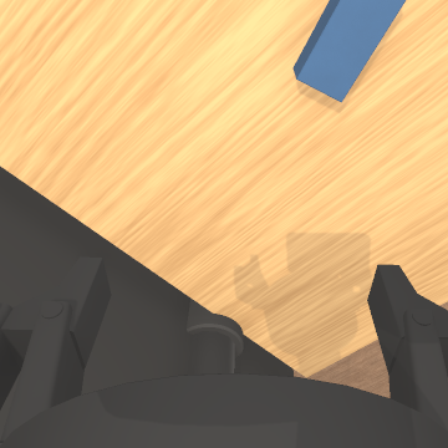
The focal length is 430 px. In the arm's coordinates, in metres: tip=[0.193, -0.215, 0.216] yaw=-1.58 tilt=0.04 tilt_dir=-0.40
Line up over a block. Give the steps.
Block: at (344, 44)
Where the gripper would land: (243, 35)
Error right in the image ≈ 0.080 m
Error up in the image ≈ 0.004 m
Image right, in the arm's axes = (cos(yaw), sin(yaw)) = (cos(-1.58), sin(-1.58)) = (-0.009, -1.000)
Image up, in the arm's axes = (-sin(yaw), cos(yaw)) = (1.000, -0.009)
Move = error right × image right + error up × image up = 0.080 × (-0.009, -1.000) + 0.004 × (1.000, -0.009) = (0.003, -0.080) m
New position = tip + move = (0.193, -0.215) + (0.003, -0.080) = (0.196, -0.295) m
Length of the move = √(0.003² + (-0.080)²) = 0.080 m
Lined up before moving (within 0.02 m)? 0.080 ≥ 0.02, so no
